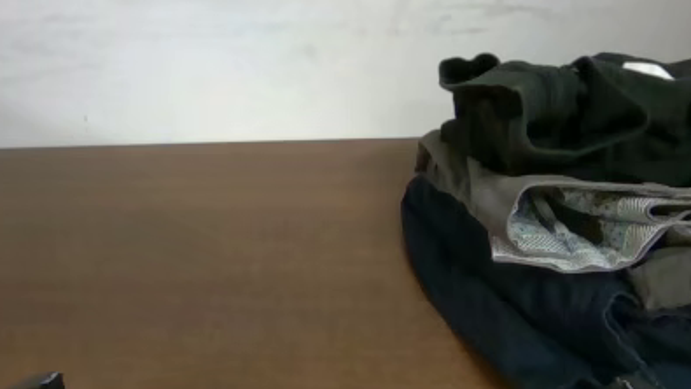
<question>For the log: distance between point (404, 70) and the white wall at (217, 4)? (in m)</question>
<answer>Roughly 0.203 m.</answer>
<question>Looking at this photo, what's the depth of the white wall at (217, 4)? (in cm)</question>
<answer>Roughly 57.3 cm.</answer>
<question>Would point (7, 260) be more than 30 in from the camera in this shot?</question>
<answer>No.</answer>
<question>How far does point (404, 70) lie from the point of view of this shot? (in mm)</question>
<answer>Roughly 593 mm.</answer>
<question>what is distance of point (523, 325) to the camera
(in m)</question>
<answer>Roughly 0.328 m.</answer>
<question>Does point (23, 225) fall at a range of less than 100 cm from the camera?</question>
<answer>Yes.</answer>
